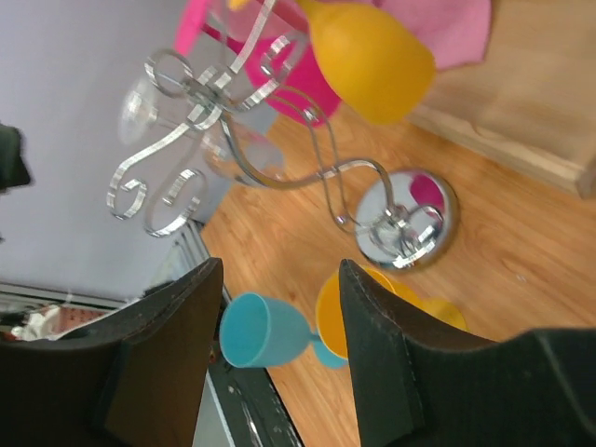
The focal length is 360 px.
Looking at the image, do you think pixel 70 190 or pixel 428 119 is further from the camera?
pixel 70 190

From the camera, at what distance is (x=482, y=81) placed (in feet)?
1.547

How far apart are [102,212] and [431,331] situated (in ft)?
2.816

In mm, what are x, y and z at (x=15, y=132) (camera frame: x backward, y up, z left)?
(-307, 76, 240)

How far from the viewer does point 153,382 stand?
78 mm

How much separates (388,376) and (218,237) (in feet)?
2.494

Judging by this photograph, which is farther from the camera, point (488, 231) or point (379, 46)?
point (488, 231)

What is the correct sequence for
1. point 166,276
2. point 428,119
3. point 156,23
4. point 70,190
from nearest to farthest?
1. point 428,119
2. point 156,23
3. point 70,190
4. point 166,276

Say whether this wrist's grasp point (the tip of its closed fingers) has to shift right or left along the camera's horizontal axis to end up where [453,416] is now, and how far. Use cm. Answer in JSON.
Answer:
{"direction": "right", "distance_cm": 2.9}

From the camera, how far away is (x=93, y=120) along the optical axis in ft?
2.273

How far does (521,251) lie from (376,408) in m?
0.377

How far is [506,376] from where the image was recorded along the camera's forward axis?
3.9 centimetres

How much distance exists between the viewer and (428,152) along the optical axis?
0.503 metres

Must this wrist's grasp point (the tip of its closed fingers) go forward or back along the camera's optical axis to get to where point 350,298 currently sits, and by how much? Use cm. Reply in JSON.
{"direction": "back", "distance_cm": 2.9}

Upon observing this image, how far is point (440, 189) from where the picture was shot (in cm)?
45.3

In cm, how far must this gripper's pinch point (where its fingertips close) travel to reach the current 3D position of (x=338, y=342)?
20.3

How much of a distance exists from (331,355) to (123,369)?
1.562 ft

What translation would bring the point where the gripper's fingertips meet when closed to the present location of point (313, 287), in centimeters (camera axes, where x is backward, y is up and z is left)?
(-42.4, -8.5, -3.5)

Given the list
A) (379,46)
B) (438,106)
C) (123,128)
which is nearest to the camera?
(379,46)

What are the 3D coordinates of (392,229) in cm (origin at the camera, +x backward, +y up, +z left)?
(-48.1, -1.1, -12.9)

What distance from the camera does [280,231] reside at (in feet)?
2.194

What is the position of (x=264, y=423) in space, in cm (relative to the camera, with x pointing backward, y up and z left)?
(-55.2, -31.1, 4.7)

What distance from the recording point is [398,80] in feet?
0.977

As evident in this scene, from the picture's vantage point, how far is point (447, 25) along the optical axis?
1.730 ft

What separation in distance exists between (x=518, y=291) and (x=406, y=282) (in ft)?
0.420

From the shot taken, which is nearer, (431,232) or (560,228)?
(560,228)

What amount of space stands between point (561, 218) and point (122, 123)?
0.457 meters
